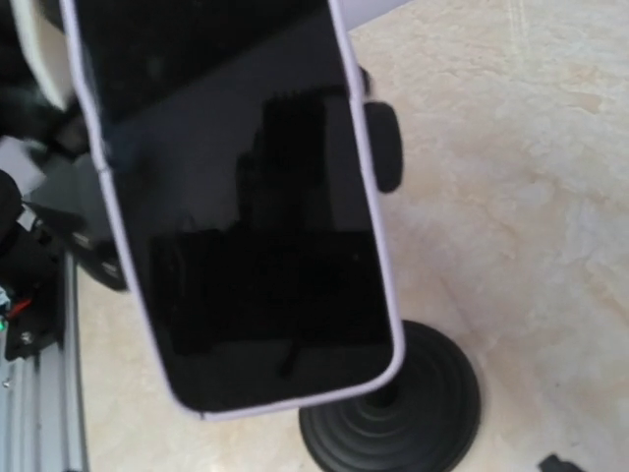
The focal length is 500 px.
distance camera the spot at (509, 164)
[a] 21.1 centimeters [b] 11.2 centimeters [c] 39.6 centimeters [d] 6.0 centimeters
[c] 39.6 centimeters
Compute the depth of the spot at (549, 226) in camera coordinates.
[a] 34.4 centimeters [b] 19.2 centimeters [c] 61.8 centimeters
[a] 34.4 centimeters
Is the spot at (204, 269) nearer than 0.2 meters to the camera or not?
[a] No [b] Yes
[b] Yes
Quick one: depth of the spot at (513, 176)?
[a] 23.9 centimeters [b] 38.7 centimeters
[b] 38.7 centimeters
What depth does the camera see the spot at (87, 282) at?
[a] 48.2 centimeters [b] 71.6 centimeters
[a] 48.2 centimeters
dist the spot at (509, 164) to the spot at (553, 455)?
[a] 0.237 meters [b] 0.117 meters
[a] 0.237 meters
